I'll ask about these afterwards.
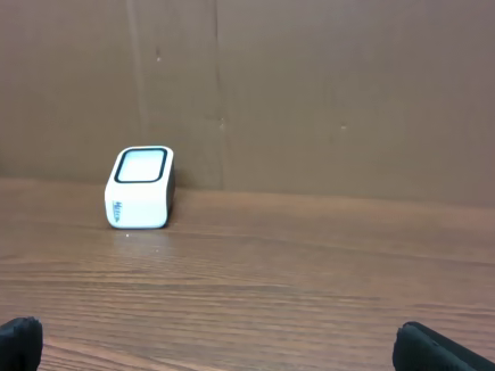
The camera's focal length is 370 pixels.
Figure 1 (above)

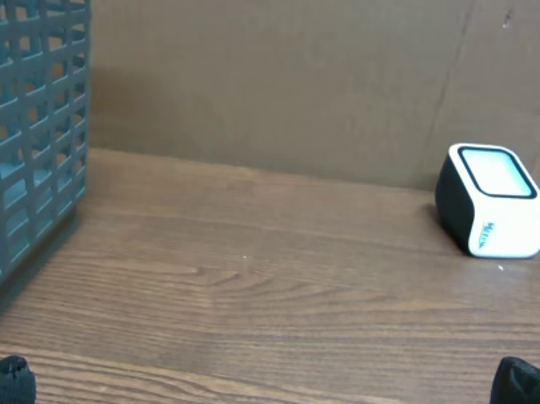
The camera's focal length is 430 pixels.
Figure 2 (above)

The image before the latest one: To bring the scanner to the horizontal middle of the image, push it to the right.
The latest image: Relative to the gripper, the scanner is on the right.
